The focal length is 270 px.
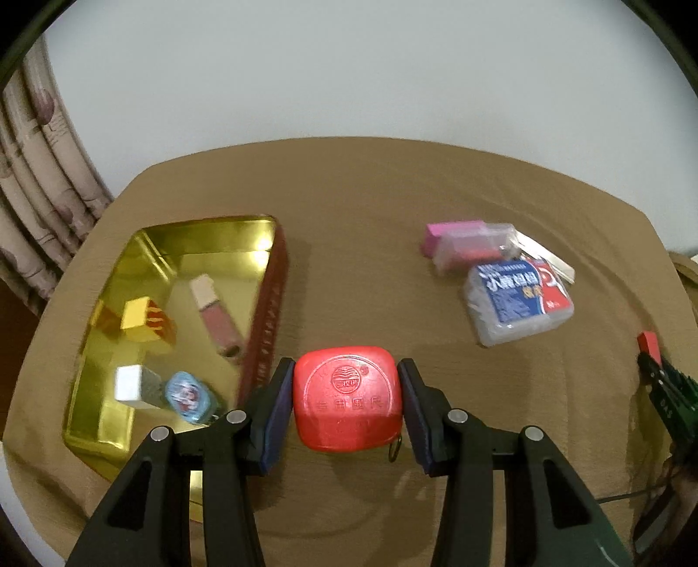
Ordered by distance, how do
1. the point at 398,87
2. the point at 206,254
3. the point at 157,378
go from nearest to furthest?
1. the point at 157,378
2. the point at 206,254
3. the point at 398,87

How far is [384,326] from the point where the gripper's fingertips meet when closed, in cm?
8.1

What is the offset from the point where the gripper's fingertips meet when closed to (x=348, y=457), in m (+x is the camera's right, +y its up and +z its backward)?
(0.000, -0.073, -0.023)

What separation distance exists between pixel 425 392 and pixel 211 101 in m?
0.609

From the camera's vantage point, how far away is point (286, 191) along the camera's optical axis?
316 millimetres

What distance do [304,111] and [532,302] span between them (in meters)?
0.491

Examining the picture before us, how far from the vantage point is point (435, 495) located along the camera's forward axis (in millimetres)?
132

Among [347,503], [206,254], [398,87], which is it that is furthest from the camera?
[398,87]

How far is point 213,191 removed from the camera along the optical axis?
1.110 feet

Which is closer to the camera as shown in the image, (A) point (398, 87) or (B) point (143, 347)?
(B) point (143, 347)

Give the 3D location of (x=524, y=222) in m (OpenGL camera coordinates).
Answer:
(0.218, 0.092, -0.269)

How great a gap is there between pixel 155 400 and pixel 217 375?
64 mm

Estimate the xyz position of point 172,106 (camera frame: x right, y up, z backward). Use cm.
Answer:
(-39.6, 42.4, -37.2)

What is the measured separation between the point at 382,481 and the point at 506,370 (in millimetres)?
125

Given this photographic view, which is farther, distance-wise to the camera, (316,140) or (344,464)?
(316,140)

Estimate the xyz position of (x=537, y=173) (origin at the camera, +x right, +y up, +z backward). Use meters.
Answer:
(0.338, 0.221, -0.348)

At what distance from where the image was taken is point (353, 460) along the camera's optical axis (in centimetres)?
15.2

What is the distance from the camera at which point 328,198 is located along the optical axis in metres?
0.300

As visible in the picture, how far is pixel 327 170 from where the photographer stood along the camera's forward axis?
0.340 m

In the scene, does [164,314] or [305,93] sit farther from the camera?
[305,93]

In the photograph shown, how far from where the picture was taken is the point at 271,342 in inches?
7.46

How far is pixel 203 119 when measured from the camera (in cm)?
40.9

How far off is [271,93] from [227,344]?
471 mm

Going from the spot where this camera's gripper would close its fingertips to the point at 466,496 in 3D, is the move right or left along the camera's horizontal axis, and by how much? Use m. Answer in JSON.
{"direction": "right", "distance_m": 0.027}

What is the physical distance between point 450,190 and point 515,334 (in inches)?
8.26

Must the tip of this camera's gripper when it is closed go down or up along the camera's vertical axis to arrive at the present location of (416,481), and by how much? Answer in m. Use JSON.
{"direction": "down", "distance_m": 0.088}

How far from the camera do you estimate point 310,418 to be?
9.8cm
